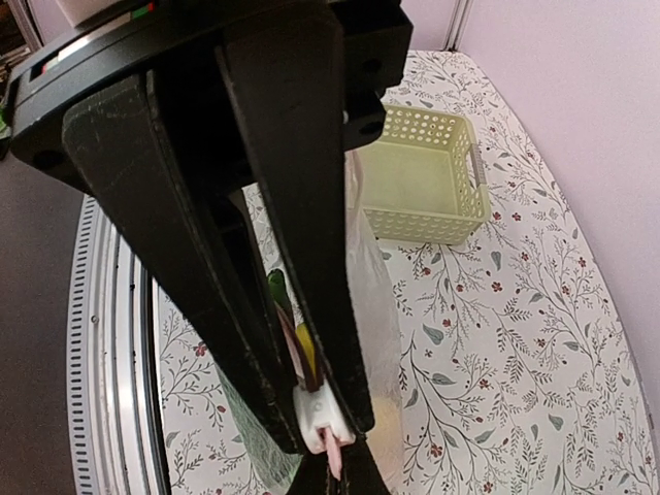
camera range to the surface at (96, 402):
35.6 cm.
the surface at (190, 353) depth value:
40.4 cm.
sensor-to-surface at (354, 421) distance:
6.5 cm.
